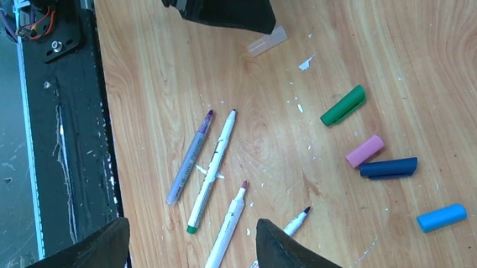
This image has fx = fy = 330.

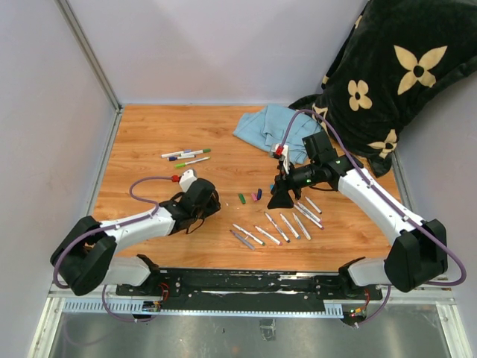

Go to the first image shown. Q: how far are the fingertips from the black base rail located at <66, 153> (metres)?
It measures 0.314 m.
